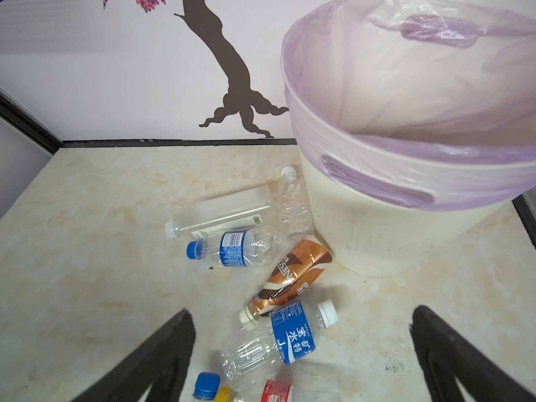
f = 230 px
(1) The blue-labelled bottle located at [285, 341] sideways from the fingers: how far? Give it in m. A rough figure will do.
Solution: Left by 0.02 metres
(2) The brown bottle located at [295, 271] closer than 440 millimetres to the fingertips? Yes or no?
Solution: Yes
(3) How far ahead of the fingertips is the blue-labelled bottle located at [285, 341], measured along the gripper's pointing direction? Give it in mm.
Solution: 117 millimetres
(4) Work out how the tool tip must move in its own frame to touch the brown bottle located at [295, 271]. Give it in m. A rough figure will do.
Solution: Left by 0.01 metres / down by 0.17 metres / forward by 0.19 metres
